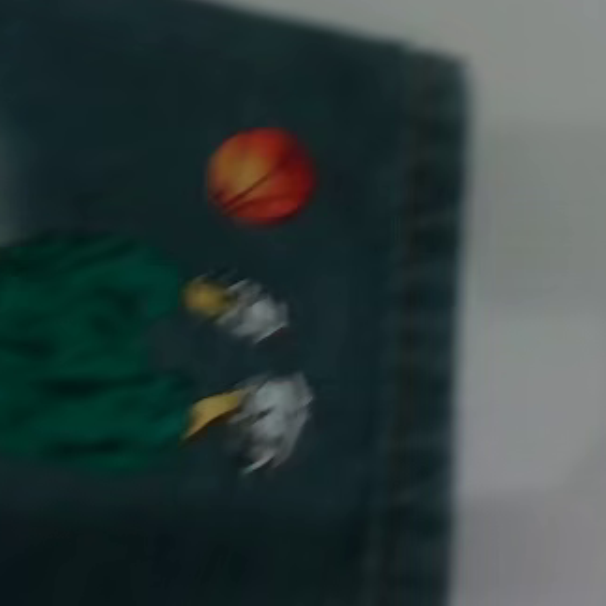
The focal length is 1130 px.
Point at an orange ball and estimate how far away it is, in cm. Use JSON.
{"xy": [260, 171], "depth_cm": 31.4}
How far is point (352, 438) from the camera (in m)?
0.29
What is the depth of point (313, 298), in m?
0.30
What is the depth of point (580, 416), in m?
0.30
